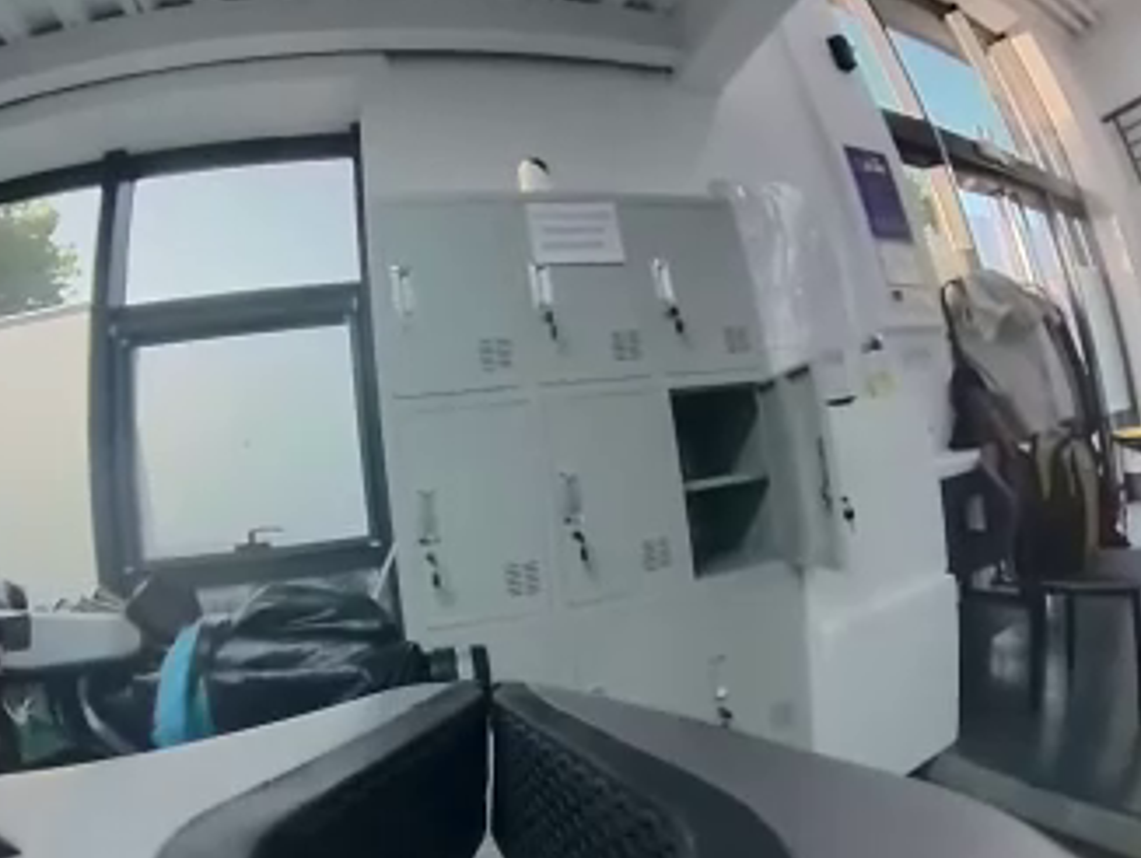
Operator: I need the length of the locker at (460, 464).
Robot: Approx. 43.1 centimetres.
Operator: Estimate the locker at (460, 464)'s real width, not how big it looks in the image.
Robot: Approx. 29.4 centimetres.
